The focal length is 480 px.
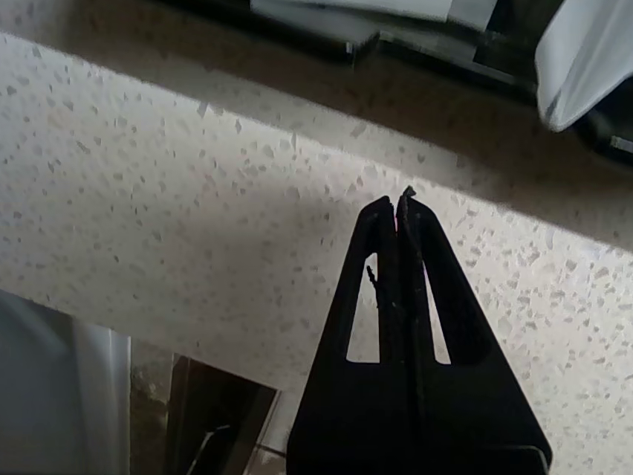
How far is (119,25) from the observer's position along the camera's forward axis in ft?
0.49

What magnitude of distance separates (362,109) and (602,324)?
0.11 metres

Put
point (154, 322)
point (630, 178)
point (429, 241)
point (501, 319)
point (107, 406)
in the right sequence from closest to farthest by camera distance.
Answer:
point (429, 241)
point (630, 178)
point (501, 319)
point (154, 322)
point (107, 406)

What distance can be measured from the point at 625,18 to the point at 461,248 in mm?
100

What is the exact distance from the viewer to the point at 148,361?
1.982ft

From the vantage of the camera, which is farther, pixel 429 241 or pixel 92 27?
pixel 92 27

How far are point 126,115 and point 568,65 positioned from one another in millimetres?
138

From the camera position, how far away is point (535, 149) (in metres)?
0.14

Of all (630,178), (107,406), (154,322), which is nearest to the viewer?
(630,178)

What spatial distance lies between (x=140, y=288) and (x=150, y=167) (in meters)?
0.06

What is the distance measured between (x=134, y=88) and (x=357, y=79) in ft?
0.24

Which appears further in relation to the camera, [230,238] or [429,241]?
[230,238]

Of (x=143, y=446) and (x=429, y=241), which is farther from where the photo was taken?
(x=143, y=446)

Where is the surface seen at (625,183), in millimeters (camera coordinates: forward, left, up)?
(136, -90, 16)

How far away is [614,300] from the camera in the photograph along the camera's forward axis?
0.16m

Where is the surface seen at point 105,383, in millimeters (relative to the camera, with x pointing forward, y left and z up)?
(614, 254, -177)

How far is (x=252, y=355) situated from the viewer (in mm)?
219

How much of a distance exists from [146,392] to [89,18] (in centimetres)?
57.2

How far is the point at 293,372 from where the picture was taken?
0.716ft

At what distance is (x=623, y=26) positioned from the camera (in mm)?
69

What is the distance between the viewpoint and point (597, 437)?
7.64 inches

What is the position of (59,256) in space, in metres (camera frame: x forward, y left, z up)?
(0.213, 0.107, -0.008)

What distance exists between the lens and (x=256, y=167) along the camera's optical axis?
16.5 cm
